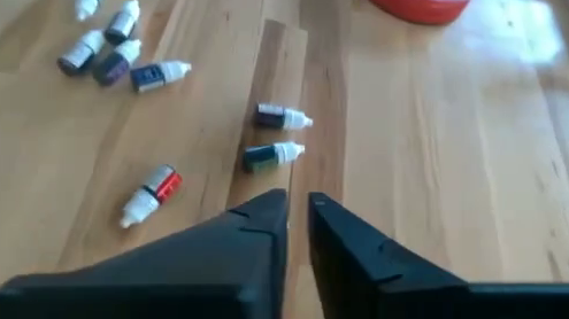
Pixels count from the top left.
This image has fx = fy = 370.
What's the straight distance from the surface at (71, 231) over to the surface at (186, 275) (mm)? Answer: Roughly 218 mm.
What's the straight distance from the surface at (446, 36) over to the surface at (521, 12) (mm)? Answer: Roughly 142 mm.
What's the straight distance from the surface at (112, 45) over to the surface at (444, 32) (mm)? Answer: Roughly 350 mm.
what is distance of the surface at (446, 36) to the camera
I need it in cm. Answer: Roughly 42.0 cm.
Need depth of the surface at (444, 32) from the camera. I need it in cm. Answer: Roughly 42.2 cm.
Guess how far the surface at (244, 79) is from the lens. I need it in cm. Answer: Roughly 32.5 cm.
